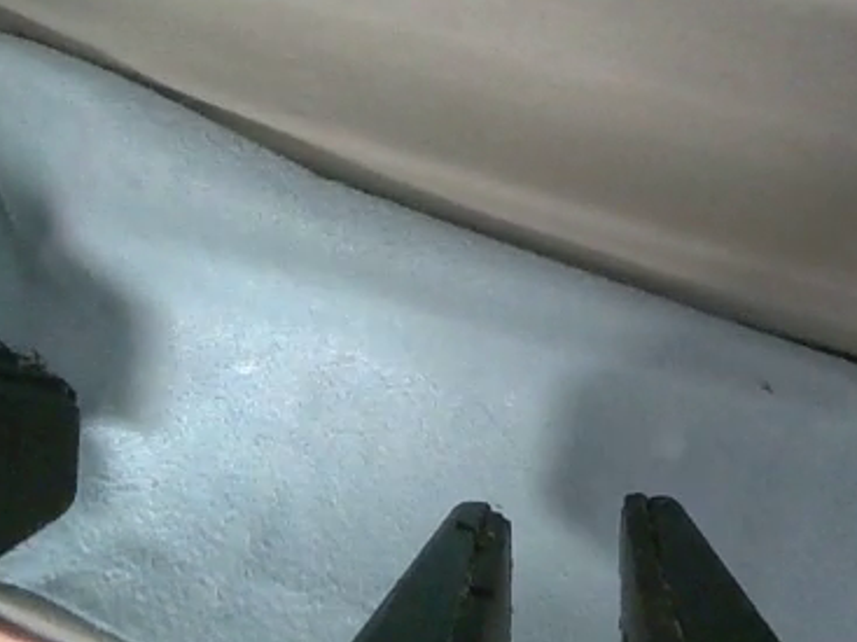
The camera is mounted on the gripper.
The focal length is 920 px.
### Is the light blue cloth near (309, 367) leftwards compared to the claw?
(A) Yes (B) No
A

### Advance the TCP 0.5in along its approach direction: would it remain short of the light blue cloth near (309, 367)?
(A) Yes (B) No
A

